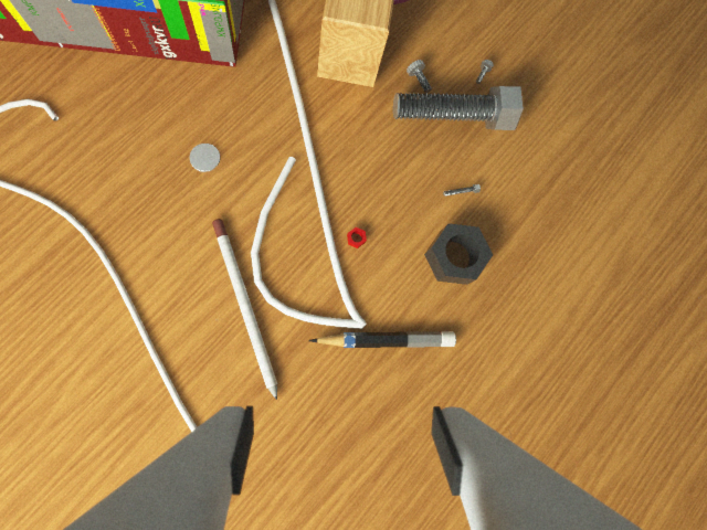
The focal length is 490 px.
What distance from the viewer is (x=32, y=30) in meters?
0.351

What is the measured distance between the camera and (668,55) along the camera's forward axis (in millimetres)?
435

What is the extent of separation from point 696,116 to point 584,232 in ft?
0.485

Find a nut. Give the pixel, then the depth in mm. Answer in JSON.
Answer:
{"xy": [356, 232], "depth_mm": 364}

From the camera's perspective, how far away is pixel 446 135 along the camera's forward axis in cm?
39.4

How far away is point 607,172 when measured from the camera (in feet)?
1.323

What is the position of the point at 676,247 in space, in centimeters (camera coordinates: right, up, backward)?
(24.9, 1.3, -39.7)

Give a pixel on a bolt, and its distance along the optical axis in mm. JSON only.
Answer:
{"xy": [463, 190], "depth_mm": 380}

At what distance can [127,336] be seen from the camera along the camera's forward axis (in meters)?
0.332

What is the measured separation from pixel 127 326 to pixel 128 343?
0.040 feet

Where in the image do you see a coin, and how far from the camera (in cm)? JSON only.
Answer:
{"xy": [204, 157], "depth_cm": 36.3}

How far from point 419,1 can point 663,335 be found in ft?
1.069

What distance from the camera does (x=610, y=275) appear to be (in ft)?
1.263

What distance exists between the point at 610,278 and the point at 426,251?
5.62 inches

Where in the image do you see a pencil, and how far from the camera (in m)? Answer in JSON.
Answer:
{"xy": [390, 339], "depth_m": 0.344}

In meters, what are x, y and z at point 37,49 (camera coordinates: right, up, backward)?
(-0.244, 0.167, -0.367)

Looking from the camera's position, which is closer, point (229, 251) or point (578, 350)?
point (229, 251)

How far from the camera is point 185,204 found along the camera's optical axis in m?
0.356

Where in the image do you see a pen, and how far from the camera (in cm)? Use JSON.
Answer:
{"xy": [245, 306], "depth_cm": 33.8}

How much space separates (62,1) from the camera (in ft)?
1.053
